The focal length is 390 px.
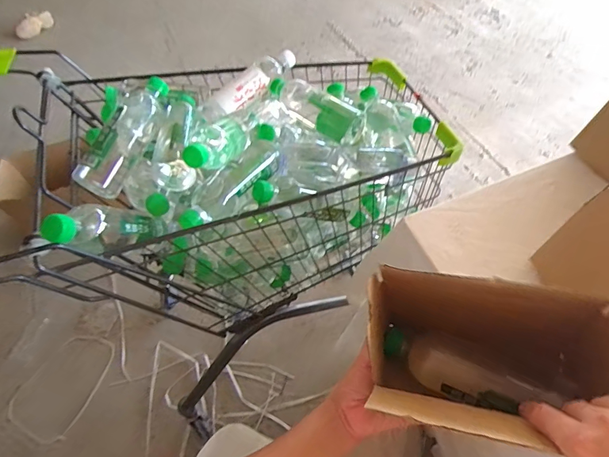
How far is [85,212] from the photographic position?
1.645 feet

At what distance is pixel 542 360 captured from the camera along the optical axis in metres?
0.455

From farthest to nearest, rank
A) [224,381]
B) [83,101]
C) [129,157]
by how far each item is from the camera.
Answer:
1. [224,381]
2. [83,101]
3. [129,157]

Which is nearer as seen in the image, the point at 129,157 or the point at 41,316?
the point at 129,157

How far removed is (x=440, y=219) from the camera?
590mm

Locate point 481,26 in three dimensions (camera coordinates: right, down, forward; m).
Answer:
(1.044, -1.195, 2.300)

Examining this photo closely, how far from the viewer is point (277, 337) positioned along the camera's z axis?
1269mm

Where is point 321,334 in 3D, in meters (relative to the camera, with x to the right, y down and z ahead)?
(0.057, 0.350, 1.277)

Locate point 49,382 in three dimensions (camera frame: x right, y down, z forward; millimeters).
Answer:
(-841, 507, 1273)

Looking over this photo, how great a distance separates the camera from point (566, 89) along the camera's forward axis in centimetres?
187.9

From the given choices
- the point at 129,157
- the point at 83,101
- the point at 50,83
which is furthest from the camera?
the point at 83,101

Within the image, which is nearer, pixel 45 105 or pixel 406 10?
pixel 45 105

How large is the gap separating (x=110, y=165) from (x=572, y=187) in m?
0.693

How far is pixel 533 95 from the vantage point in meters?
1.870

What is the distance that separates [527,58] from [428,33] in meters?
0.557

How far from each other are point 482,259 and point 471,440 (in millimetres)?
625

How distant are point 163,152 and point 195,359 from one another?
0.881 metres

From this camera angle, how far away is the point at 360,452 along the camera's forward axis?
0.574 m

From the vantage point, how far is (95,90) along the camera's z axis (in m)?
0.713

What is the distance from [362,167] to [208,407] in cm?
86.4

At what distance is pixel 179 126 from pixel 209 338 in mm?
879

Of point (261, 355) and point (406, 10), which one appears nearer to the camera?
point (261, 355)

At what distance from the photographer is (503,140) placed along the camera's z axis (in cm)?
171.9
